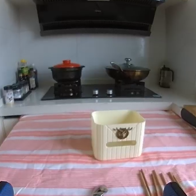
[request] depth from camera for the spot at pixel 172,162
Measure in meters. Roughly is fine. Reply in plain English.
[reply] The spot at pixel 172,162 appears at a camera distance of 0.52 meters.
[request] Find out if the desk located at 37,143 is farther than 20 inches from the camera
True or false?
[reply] True
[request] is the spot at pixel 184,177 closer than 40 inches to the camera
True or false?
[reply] True
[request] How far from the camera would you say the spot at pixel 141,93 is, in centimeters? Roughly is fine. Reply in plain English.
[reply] The distance between the lens and the spot at pixel 141,93 is 117 centimeters.
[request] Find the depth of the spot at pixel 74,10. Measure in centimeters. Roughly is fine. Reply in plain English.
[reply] The camera sees the spot at pixel 74,10 at a depth of 120 centimeters.
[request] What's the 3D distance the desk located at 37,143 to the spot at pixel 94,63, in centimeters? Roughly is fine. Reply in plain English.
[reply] Measured point to point, the desk located at 37,143 and the spot at pixel 94,63 are 100 centimeters apart.
